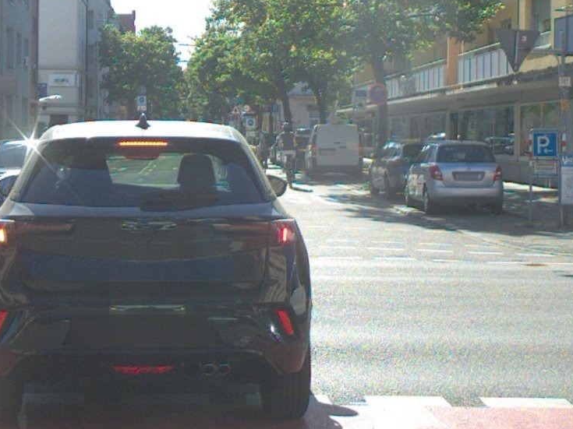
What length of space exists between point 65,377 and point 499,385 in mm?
2813

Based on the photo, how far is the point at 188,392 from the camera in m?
6.83

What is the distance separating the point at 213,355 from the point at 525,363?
296 centimetres

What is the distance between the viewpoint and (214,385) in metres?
7.24

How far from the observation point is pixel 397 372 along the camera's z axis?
808 centimetres

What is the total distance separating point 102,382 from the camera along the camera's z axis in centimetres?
752

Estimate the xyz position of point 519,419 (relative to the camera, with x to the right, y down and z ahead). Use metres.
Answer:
(1.25, 1.05, 7.01)

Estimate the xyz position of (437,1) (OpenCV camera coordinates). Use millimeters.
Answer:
(4285, -5771, 35885)

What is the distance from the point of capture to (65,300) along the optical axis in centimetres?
618

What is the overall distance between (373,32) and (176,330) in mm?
32381

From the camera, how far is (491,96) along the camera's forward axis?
45.2 meters

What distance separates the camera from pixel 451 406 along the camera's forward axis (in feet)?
23.7

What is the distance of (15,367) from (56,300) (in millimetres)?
378

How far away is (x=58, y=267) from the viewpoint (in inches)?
244

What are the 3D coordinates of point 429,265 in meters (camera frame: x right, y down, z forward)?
(1.66, 0.56, 14.91)

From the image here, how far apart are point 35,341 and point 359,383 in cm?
239

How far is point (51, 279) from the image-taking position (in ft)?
20.4
